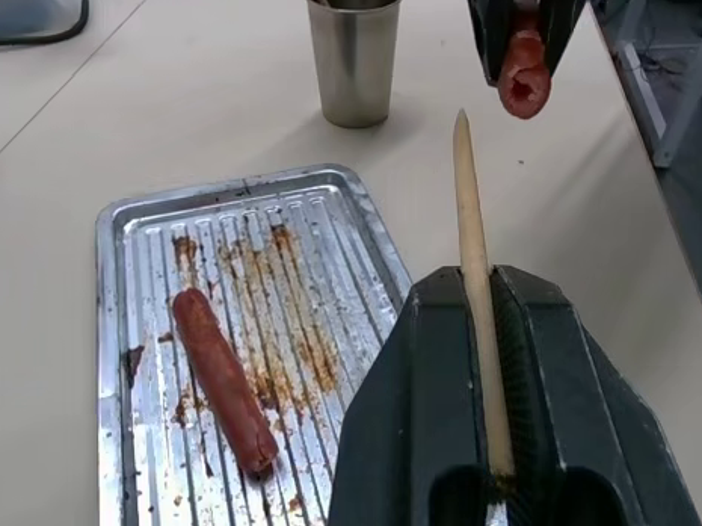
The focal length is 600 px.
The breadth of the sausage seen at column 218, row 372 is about 0.017 meters.
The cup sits 0.377 meters from the camera.
